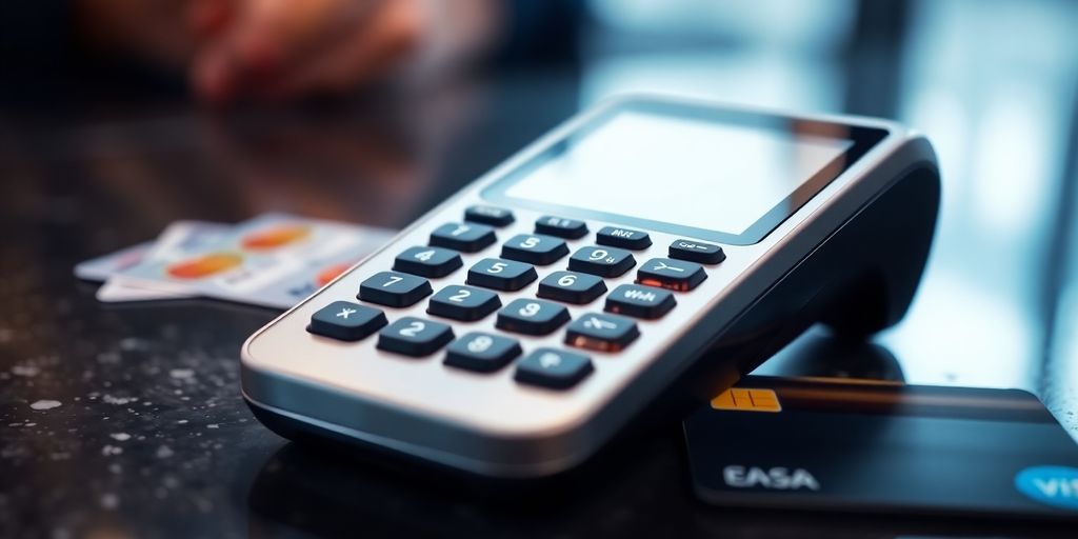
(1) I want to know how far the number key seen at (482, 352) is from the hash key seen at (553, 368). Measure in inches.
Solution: 0.6 inches
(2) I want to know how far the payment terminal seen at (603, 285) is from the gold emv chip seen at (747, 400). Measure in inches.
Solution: 1.4 inches
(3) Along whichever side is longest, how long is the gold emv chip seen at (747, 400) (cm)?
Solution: 1.3 centimeters
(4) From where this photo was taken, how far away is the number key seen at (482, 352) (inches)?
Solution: 12.0 inches
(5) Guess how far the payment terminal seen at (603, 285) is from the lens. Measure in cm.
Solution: 33.1 centimeters
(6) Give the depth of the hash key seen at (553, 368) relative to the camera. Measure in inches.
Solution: 11.7 inches
